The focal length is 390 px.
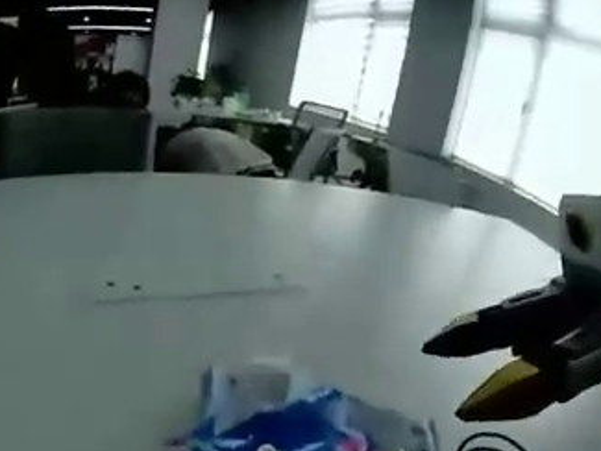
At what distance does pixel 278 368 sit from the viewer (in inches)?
13.80

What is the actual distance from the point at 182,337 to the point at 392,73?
3.46 meters

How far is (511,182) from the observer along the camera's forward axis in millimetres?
2406

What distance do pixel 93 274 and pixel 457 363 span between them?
471 mm

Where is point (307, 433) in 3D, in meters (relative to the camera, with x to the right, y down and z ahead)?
(0.007, 0.127, 0.217)

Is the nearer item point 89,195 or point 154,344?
point 154,344

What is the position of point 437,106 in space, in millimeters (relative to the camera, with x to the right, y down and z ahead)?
(1079, -984, 2892)

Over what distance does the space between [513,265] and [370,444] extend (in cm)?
71.6

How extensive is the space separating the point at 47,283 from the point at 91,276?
61 mm

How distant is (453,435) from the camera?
0.31m

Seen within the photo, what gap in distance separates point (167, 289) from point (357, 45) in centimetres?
386.4

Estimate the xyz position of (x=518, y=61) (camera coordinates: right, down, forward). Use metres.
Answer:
(1.503, -1.217, 2.255)

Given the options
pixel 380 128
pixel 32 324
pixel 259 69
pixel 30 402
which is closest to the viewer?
pixel 30 402

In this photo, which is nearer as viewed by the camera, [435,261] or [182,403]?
[182,403]

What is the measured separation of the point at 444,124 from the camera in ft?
9.31

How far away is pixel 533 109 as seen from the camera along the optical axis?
7.216ft

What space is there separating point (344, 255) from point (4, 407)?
0.52 metres

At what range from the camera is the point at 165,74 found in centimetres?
474.4

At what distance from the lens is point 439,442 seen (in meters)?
0.30

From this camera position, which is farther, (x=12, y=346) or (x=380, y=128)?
(x=380, y=128)

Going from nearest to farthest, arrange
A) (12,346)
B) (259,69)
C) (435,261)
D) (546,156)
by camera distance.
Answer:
(12,346) → (435,261) → (546,156) → (259,69)

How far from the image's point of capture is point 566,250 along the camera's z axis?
0.794 ft

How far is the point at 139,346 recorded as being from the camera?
349 millimetres
